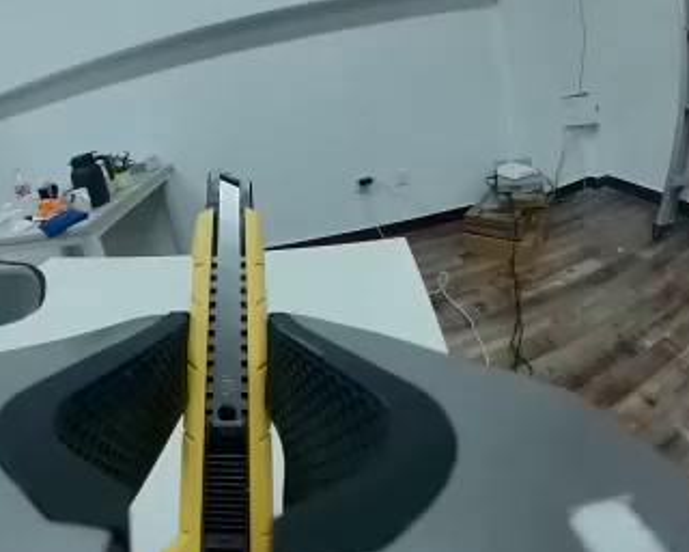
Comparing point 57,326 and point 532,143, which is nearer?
point 57,326

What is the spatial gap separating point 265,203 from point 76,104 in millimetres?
1367

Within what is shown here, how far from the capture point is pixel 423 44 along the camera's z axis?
63.66 inches

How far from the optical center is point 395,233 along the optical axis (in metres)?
2.141

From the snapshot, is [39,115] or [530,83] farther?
[530,83]

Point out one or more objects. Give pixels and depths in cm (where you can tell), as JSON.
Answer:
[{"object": "table", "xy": [345, 277], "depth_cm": 50.3}, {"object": "knife", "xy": [220, 481]}]

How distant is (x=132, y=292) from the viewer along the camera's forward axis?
0.519 metres

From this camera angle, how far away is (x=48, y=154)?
1411 millimetres

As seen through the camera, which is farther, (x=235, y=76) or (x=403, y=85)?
(x=403, y=85)

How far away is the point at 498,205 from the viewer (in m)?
1.769

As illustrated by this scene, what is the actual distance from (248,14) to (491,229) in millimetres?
1696

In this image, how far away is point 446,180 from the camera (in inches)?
81.32

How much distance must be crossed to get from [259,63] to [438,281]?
1494 millimetres

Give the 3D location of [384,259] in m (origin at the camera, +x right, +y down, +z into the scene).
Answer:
(0.060, -0.023, 0.520)

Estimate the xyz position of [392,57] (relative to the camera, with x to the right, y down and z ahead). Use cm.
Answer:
(34.8, -119.3, 162.1)

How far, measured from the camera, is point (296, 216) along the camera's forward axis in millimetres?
1988

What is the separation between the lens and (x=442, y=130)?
6.239 ft

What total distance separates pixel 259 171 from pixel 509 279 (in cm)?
144.0
